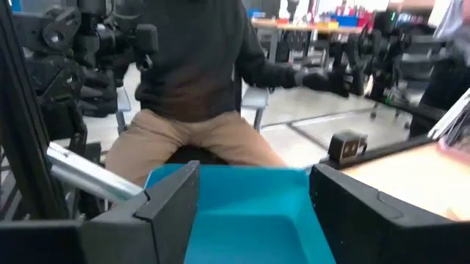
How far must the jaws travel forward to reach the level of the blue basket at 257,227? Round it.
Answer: approximately 5 inches
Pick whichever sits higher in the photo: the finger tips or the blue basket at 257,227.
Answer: the finger tips
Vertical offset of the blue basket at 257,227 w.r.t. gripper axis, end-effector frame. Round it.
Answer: down 6 inches
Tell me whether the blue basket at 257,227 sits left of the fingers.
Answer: no
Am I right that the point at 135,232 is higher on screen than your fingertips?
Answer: no
